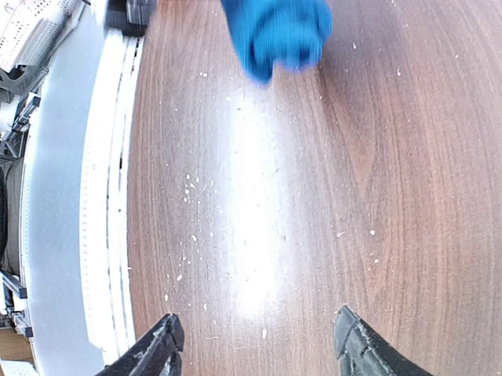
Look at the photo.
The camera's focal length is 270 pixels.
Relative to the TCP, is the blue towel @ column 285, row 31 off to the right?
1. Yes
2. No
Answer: 1
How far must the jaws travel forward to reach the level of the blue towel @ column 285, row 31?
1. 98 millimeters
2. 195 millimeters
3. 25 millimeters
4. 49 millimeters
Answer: 1
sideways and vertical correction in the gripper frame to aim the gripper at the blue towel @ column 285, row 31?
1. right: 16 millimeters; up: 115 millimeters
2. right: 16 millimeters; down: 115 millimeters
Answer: 1
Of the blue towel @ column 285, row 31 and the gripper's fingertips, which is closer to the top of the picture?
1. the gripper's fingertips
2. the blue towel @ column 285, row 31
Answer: 2
